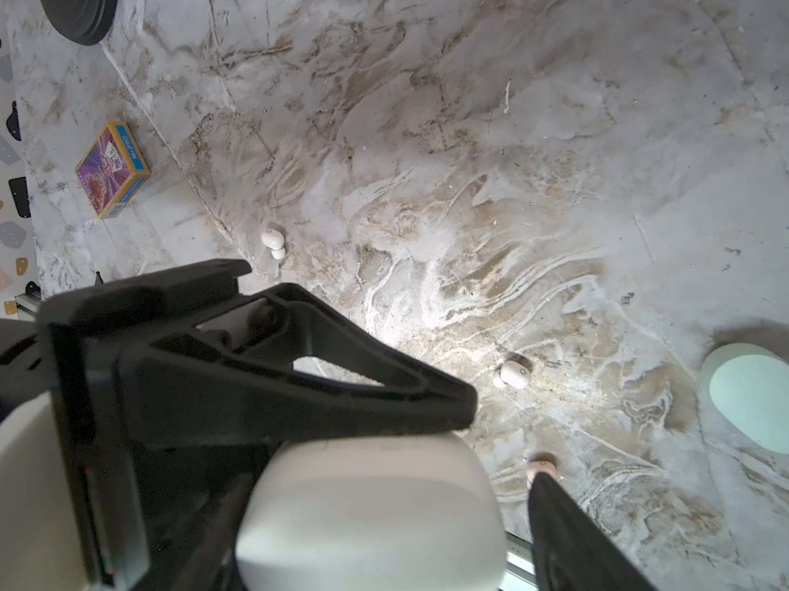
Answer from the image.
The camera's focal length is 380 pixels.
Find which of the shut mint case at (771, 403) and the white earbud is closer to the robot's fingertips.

white earbud

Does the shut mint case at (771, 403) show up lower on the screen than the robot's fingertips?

no

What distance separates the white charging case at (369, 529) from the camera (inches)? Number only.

3

